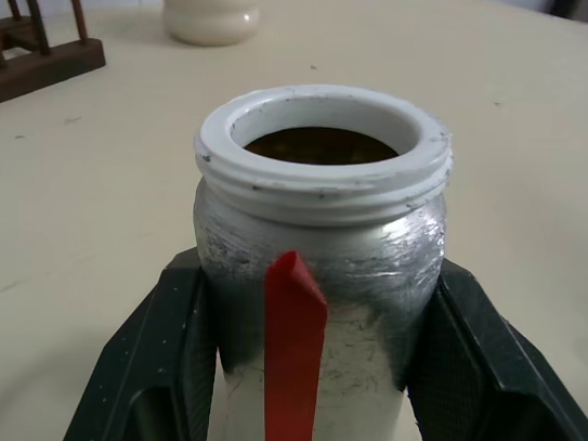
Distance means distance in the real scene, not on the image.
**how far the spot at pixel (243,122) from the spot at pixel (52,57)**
36.4 cm

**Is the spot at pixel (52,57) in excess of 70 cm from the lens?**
No

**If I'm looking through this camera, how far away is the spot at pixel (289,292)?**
6.1 cm

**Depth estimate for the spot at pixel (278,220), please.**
6.1 cm

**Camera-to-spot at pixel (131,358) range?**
6.1 cm

